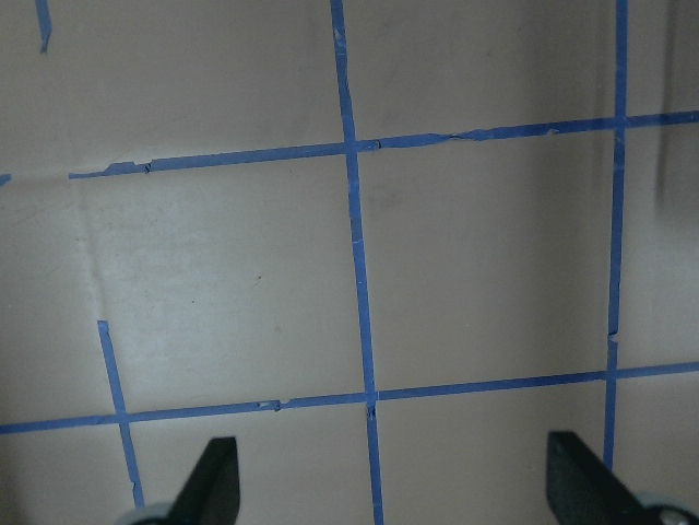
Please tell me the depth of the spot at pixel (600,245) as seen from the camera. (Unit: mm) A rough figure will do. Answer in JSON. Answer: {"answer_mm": 473}
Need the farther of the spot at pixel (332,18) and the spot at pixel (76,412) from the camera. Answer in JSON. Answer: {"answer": "spot at pixel (76,412)"}
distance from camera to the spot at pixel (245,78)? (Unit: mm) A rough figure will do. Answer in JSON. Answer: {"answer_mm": 434}
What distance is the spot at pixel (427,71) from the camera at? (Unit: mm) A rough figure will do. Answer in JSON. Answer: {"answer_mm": 436}
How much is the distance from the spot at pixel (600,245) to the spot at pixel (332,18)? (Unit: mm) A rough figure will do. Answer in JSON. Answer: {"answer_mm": 315}
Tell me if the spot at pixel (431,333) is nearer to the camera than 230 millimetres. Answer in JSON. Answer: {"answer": false}
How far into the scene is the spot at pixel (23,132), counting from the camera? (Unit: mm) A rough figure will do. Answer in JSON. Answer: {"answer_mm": 440}
